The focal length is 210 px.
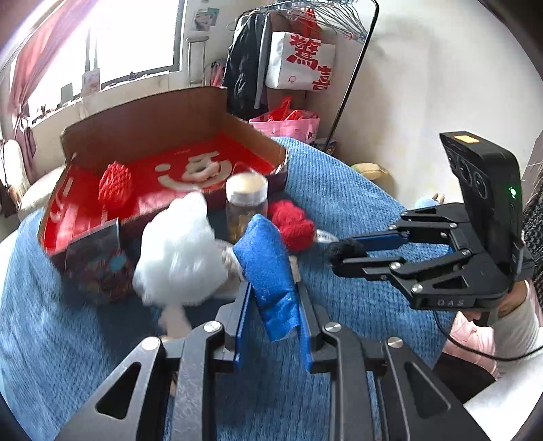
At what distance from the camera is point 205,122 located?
40.4 cm

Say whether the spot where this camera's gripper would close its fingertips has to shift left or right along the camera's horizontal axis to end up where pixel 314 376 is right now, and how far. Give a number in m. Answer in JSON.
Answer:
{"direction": "right", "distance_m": 0.036}

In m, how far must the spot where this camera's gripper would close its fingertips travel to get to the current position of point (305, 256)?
0.114

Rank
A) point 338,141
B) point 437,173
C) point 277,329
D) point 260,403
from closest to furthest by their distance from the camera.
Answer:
point 277,329, point 260,403, point 437,173, point 338,141

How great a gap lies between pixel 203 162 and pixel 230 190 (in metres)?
0.184

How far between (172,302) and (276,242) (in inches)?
3.75

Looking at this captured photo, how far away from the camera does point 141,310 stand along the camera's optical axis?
0.542ft

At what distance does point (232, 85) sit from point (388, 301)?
1.162m

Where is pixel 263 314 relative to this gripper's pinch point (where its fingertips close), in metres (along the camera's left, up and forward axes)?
(0.005, -0.007, -0.025)

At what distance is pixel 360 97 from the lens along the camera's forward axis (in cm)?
80.7

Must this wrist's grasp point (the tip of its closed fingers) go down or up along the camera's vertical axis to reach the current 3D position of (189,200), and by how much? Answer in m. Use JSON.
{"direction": "up", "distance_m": 0.063}

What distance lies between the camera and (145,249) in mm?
136

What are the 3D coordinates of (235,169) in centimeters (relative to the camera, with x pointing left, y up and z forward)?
(6.5, 11.8, 35.5)

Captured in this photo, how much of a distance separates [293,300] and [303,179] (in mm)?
291

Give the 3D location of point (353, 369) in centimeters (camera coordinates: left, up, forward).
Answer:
(-2.7, -4.4, 5.5)

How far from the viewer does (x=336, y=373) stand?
56 millimetres

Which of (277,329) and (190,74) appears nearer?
(277,329)

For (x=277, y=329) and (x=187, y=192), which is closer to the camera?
(x=277, y=329)

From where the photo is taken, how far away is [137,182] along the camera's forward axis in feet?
1.002

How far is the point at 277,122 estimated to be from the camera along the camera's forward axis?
83.0 centimetres

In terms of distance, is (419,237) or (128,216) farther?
(128,216)

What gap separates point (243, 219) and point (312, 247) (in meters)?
0.093

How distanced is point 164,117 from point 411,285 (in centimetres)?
48.2

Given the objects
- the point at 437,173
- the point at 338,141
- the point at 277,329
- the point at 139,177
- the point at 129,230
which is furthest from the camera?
the point at 338,141

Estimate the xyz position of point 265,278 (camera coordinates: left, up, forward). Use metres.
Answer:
(0.004, -0.023, 0.110)

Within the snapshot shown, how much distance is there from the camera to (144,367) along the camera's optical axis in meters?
0.051

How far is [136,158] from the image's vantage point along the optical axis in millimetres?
363
